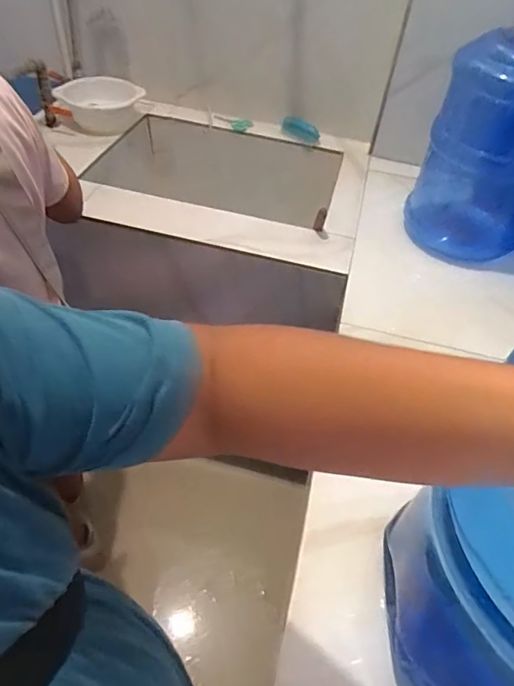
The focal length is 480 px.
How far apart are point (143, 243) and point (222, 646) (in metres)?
1.12

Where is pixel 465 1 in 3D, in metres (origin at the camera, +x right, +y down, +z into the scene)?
(0.467, -0.763, 1.067)

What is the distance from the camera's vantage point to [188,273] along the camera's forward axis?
107.8 cm

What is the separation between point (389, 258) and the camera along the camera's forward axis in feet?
3.72

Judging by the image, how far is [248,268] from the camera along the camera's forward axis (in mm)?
1027

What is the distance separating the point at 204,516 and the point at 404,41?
1423mm

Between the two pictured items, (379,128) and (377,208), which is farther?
(379,128)

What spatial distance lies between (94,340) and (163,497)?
55.36 inches

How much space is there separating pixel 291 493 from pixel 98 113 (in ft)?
4.07

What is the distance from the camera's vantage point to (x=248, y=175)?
1.43m

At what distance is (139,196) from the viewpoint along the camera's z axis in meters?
1.13

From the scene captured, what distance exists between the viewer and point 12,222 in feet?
2.04

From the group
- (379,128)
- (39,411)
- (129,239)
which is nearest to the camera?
(39,411)

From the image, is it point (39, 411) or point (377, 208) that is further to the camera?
point (377, 208)

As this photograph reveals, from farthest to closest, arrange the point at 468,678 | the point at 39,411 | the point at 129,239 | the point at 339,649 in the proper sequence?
1. the point at 129,239
2. the point at 339,649
3. the point at 468,678
4. the point at 39,411

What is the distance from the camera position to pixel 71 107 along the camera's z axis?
4.114ft

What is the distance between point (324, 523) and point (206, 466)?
1.01m

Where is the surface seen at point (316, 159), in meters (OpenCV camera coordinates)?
(0.170, -0.521, 1.351)

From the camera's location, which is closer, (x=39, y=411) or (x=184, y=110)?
(x=39, y=411)

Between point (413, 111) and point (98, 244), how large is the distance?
902mm

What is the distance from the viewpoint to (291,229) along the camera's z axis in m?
1.07

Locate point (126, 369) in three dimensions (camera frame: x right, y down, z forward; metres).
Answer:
(-0.076, 0.016, 0.278)

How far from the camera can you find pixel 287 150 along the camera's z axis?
4.434 feet
